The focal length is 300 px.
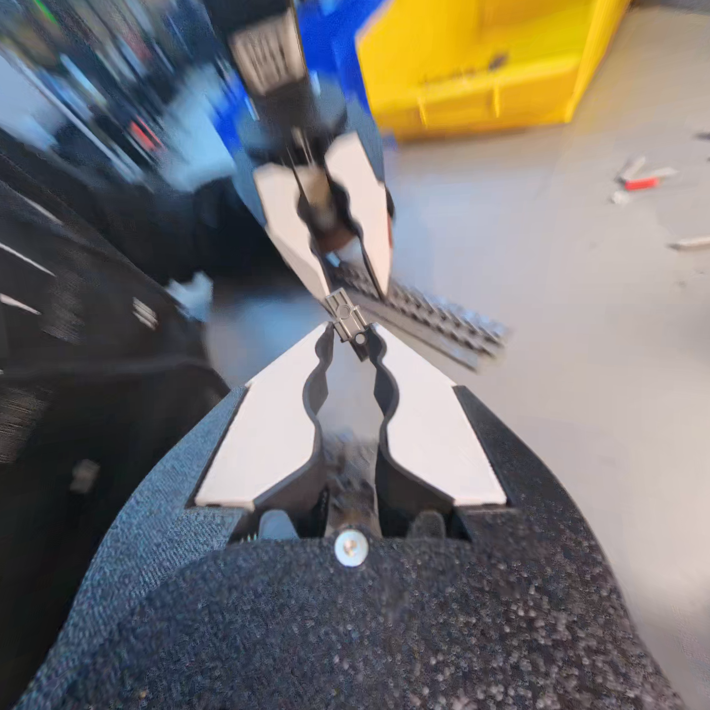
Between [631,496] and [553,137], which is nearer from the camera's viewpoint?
[631,496]

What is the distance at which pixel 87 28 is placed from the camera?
10.876 ft

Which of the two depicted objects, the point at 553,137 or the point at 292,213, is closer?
the point at 292,213

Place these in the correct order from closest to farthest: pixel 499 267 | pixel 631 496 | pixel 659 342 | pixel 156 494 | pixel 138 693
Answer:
pixel 138 693, pixel 156 494, pixel 631 496, pixel 659 342, pixel 499 267

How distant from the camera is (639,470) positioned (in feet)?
0.456

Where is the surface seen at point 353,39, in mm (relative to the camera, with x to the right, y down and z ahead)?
(-2, -369, 348)

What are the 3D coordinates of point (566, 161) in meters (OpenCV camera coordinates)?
(0.180, -0.164, 0.254)

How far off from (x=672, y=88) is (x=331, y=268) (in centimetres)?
32.0

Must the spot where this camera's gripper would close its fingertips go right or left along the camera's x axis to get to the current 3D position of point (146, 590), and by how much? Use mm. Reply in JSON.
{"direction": "left", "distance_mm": 35}

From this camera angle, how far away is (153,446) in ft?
0.789

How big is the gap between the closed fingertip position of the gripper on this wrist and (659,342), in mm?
165

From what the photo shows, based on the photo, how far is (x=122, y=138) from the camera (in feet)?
11.135

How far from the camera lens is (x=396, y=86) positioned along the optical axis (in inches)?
14.04

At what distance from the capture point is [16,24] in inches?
119.61

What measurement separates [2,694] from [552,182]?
48.0 centimetres

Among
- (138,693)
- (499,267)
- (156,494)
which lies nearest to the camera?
(138,693)

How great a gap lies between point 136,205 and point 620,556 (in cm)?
50.4

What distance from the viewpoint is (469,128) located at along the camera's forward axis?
1.029 feet

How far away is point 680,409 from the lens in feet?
0.471

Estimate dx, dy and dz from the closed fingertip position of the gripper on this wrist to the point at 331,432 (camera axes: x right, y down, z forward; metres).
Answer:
(-0.018, 0.071, 0.066)

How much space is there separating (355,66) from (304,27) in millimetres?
271

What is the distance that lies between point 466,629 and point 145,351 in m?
0.304

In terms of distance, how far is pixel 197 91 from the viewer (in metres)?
4.281

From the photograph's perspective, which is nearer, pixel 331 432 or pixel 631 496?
pixel 631 496

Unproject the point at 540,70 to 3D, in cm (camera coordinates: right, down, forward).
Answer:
(15.1, -23.3, 24.3)

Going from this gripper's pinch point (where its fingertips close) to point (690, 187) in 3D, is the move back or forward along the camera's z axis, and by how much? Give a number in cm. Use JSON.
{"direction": "forward", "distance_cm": 4.5}

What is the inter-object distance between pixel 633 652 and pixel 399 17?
0.515 m
